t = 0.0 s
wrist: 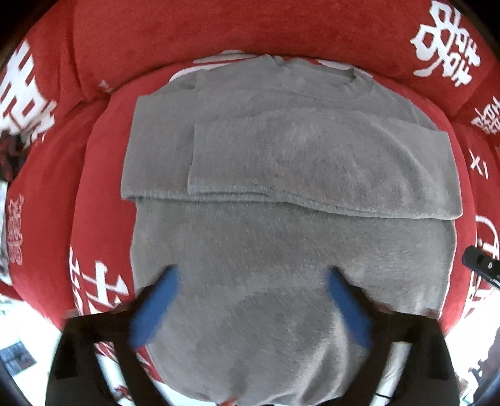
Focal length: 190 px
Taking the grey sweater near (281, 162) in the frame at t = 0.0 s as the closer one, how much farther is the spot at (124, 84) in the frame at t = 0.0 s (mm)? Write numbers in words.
seventy-eight millimetres
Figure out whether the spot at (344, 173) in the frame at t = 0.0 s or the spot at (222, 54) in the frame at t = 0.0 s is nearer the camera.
the spot at (344, 173) in the frame at t = 0.0 s
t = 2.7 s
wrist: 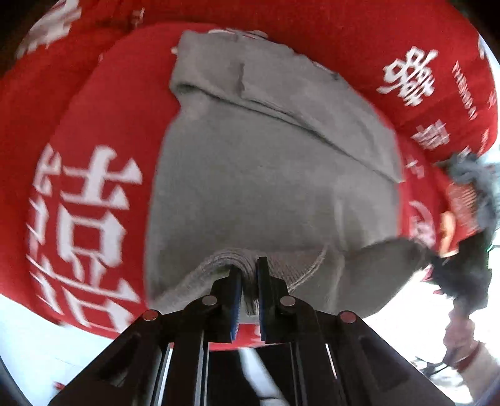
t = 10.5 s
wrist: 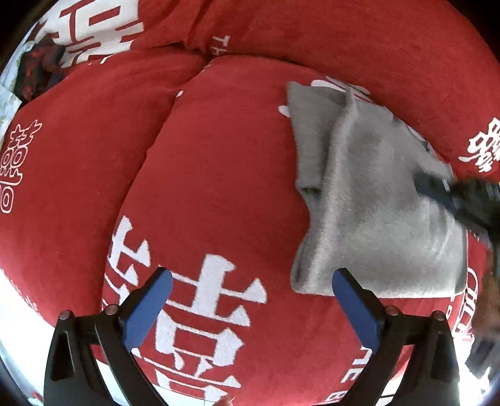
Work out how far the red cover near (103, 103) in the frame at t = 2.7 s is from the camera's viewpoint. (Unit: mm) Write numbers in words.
one hundred sixty-six millimetres
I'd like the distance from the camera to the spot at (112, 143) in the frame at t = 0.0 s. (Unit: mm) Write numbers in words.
two hundred ten millimetres
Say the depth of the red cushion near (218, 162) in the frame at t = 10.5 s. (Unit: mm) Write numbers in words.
one hundred eighty millimetres
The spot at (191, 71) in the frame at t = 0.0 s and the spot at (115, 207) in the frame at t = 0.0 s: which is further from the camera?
the spot at (191, 71) in the frame at t = 0.0 s
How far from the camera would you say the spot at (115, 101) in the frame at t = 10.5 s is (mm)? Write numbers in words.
one hundred seventy-eight millimetres
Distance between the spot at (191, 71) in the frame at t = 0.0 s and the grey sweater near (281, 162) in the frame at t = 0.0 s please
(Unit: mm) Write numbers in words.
two hundred thirteen millimetres
